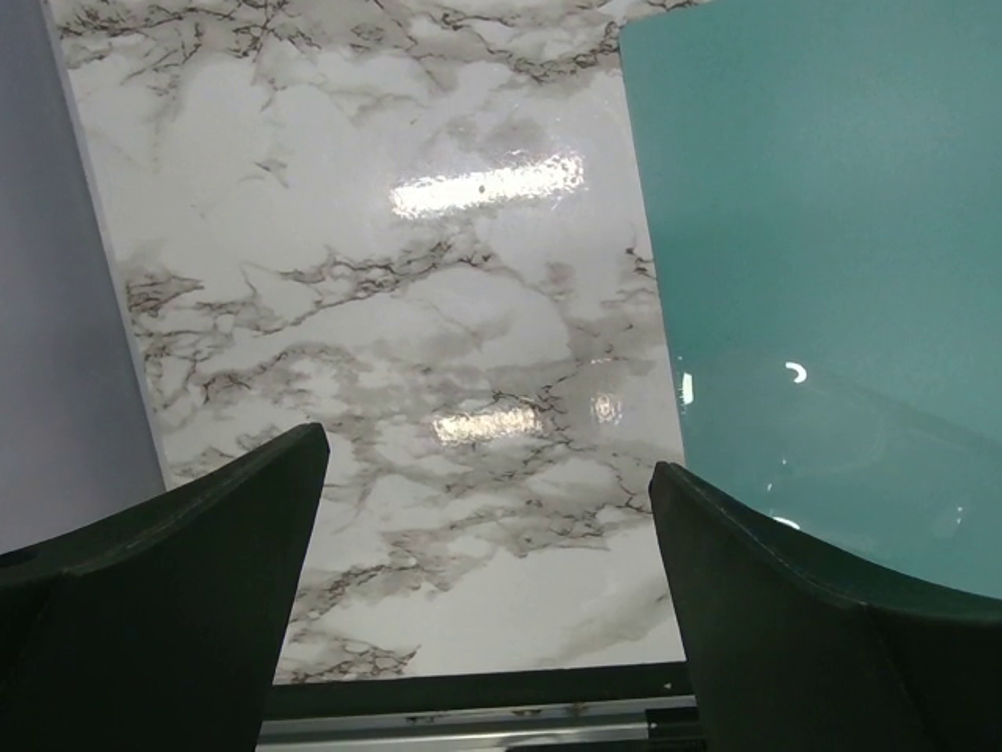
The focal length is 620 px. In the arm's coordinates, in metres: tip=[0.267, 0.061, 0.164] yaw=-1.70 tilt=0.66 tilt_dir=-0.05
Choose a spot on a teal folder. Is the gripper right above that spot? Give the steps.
Teal folder: at (819, 137)
Going straight down, the gripper lands at: (511, 355)
Offset right in the picture ≈ 0.134 m
Offset up in the picture ≈ 0.098 m
Picture right, in the arm's axes = (cos(yaw), sin(yaw)) = (cos(-1.70), sin(-1.70)) = (-0.129, -0.992)
Picture up, in the arm's axes = (-sin(yaw), cos(yaw)) = (0.992, -0.129)
Move = offset right × picture right + offset up × picture up = 0.134 × (-0.129, -0.992) + 0.098 × (0.992, -0.129) = (0.080, -0.146) m
Target = tip + move = (0.267, 0.061) + (0.080, -0.146) = (0.347, -0.085) m
Length of the move = √(0.080² + (-0.146)²) = 0.166 m
Lined up (within 0.02 m)? 0.166 ≥ 0.02, so no
